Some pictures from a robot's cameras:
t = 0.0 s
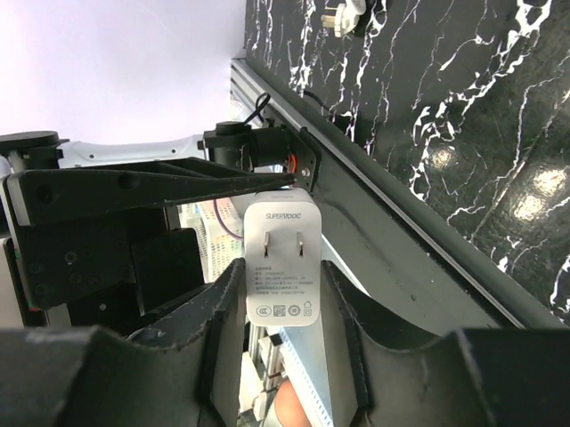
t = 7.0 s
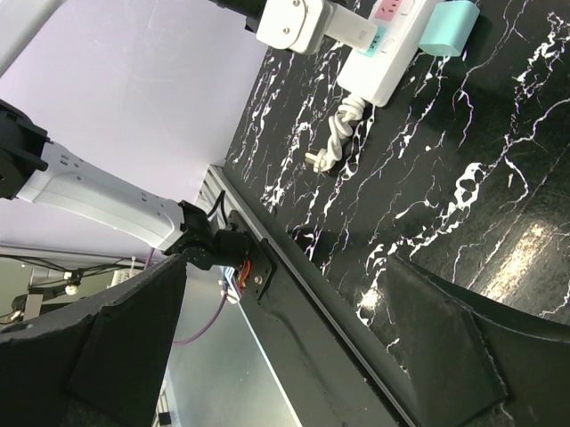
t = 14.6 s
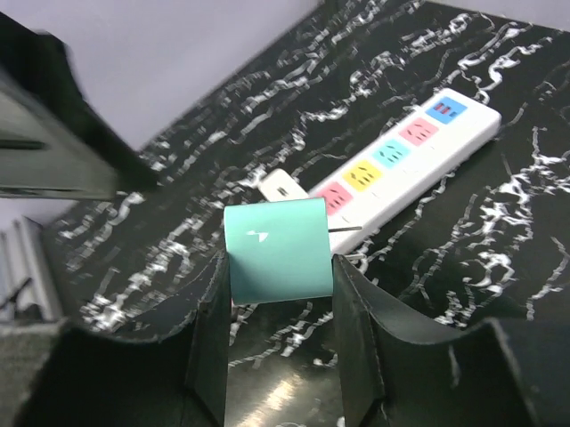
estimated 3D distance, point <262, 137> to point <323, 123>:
92 millimeters
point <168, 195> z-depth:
520 millimeters
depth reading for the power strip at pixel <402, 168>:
376 millimeters
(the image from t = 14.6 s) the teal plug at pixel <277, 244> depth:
140 millimeters
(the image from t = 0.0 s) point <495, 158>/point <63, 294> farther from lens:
point <495, 158>
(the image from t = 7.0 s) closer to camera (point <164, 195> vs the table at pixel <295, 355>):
the table at pixel <295, 355>
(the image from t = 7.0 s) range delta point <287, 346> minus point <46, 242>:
-278 millimeters
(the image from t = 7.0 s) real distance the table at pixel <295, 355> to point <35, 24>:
448 millimeters
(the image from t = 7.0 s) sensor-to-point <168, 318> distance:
126 millimeters
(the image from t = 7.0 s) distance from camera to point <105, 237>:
814 millimeters
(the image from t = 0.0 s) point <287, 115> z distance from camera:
573 millimeters
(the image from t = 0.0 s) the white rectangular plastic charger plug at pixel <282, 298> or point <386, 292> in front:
the white rectangular plastic charger plug at pixel <282, 298>
